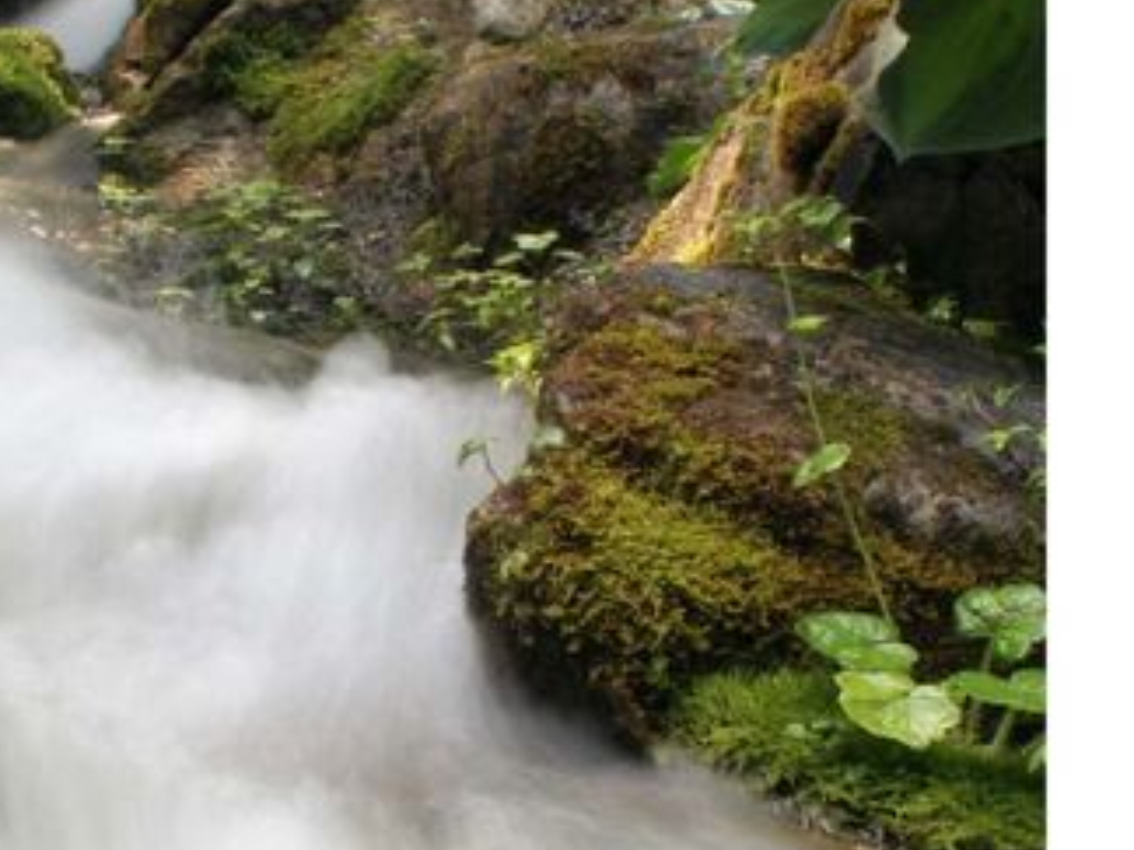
| camera range to the mossy rock at [722, 491] (metres) | 2.47 |
